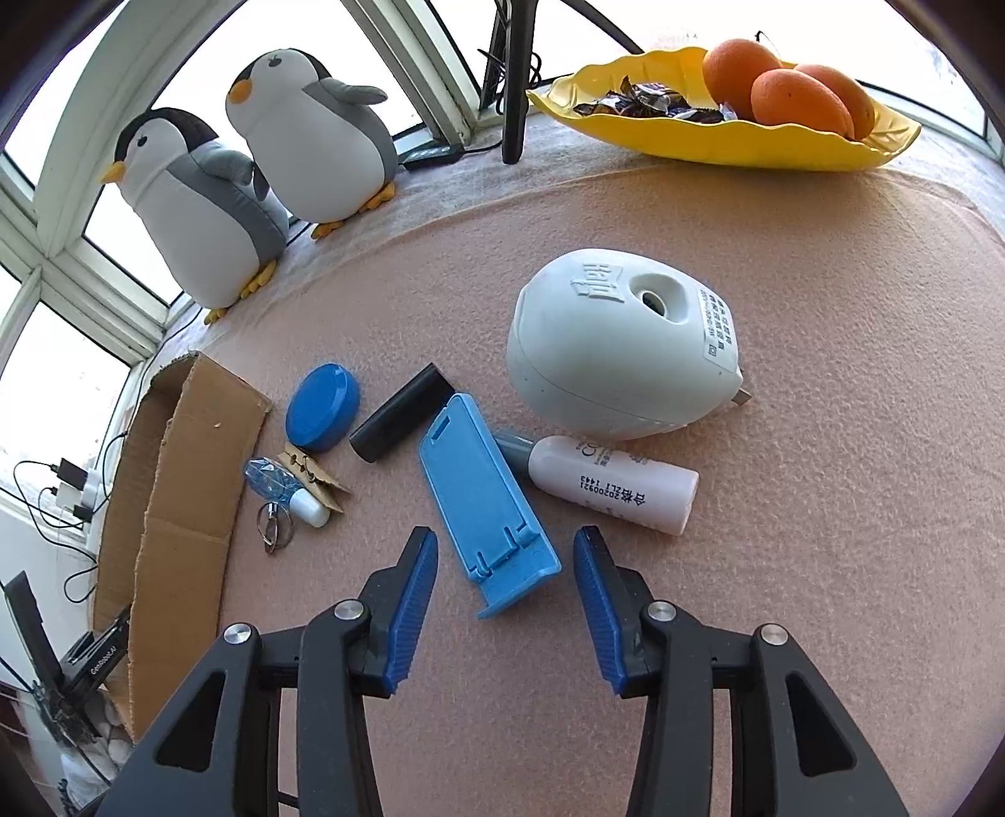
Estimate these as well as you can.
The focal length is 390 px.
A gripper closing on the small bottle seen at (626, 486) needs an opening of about 19 mm.
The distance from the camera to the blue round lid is 185 mm.
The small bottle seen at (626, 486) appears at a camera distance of 108 mm.
